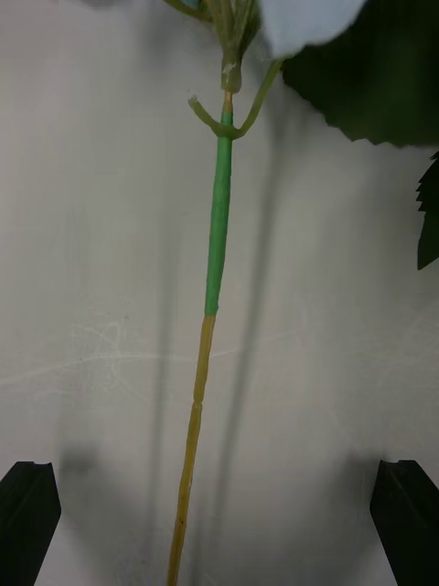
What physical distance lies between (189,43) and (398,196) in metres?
0.084

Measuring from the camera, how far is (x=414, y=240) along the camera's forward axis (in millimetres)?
109

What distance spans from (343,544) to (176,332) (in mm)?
80

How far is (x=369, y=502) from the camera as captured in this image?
106mm

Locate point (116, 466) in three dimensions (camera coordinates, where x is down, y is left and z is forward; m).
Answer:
(0.054, 0.032, 0.111)

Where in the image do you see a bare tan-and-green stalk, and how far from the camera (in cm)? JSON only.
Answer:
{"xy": [212, 302], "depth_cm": 11.0}

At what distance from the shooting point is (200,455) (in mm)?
110

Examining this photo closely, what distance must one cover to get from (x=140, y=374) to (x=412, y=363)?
3.27 inches

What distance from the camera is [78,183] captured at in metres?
0.118

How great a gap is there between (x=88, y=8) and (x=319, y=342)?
0.136 metres

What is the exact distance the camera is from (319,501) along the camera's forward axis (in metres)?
0.107

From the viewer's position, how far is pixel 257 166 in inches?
4.49

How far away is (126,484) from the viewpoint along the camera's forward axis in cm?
11.1

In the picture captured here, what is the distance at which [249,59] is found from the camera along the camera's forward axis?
0.382 ft

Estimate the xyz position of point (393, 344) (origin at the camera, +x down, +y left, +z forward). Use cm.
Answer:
(1.6, -5.3, 10.8)
